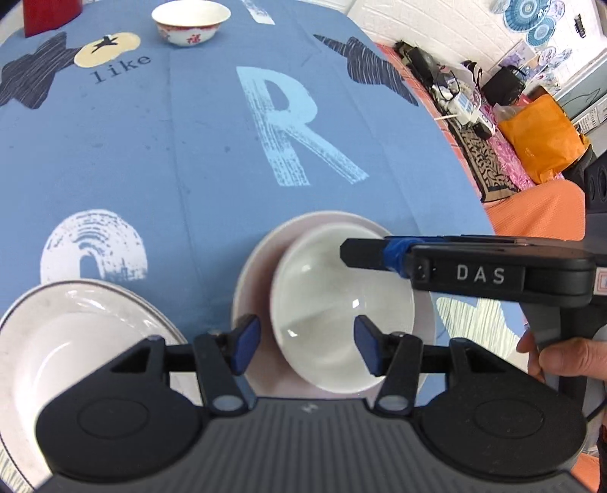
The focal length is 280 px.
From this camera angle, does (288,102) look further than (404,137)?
No

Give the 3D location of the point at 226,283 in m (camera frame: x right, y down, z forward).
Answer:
(-0.068, 0.024, 0.213)

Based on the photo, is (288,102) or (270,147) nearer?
(270,147)

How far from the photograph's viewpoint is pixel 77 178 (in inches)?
7.19

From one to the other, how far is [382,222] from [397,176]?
3.24 inches

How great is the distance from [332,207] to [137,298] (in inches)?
7.82

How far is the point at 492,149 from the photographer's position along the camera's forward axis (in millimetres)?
758

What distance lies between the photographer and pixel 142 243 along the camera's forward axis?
195mm

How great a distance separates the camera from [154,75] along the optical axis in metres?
0.25

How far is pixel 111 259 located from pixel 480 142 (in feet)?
3.09

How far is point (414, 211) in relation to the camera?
0.33m

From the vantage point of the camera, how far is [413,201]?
0.34 meters

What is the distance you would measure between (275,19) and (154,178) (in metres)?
0.43

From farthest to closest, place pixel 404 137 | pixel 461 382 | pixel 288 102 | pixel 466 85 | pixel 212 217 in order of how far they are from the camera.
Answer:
pixel 466 85, pixel 404 137, pixel 288 102, pixel 212 217, pixel 461 382

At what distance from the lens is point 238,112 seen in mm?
278

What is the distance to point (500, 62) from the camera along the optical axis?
0.88m

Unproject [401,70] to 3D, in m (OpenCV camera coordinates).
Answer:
(0.262, -0.538, 0.682)

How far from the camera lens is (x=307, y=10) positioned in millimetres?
480

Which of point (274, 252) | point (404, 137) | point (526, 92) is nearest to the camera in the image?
point (274, 252)

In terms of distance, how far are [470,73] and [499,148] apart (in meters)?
0.30

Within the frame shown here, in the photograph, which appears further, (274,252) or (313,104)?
(313,104)

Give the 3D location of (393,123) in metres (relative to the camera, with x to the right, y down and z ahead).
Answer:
(0.123, -0.197, 0.391)

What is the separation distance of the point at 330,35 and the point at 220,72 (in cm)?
30.4
